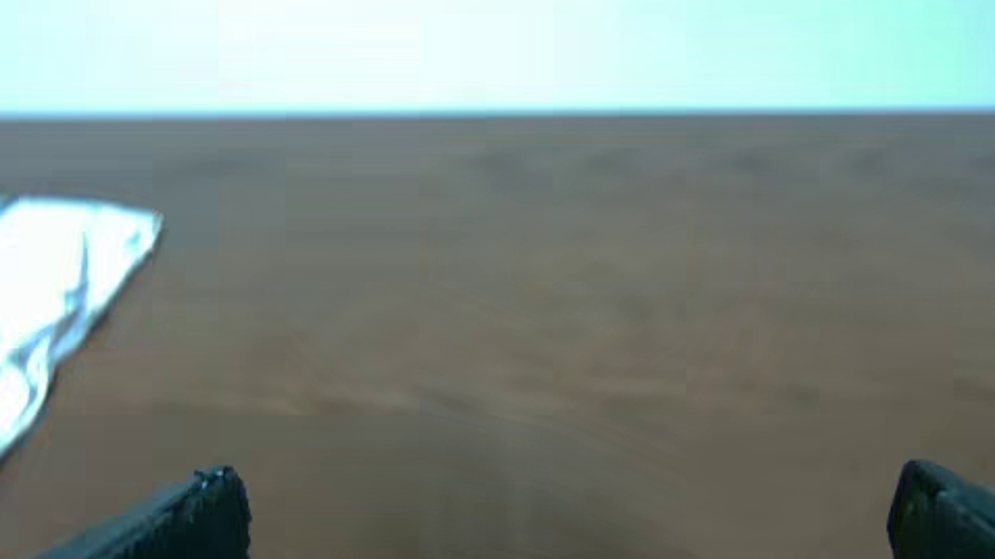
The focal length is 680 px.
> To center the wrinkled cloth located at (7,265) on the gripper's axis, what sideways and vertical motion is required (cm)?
30.2 centimeters left, 9.4 centimeters down
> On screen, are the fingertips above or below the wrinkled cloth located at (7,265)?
Below
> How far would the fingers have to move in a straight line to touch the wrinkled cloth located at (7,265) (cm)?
About 40.7 centimeters
